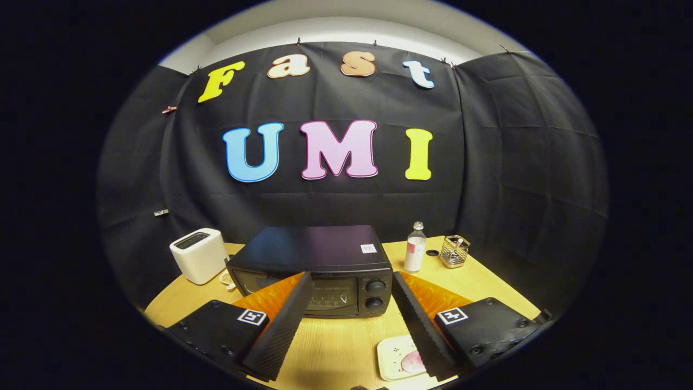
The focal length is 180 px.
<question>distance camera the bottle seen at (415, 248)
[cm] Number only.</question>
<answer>53</answer>
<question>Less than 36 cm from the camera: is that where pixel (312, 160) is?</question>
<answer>no</answer>
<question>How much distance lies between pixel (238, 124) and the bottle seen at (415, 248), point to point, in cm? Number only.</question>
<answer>100</answer>
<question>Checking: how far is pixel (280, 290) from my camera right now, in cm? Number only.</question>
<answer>11</answer>
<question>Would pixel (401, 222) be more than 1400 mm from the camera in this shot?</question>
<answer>no</answer>
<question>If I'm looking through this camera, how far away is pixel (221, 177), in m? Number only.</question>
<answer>0.70</answer>
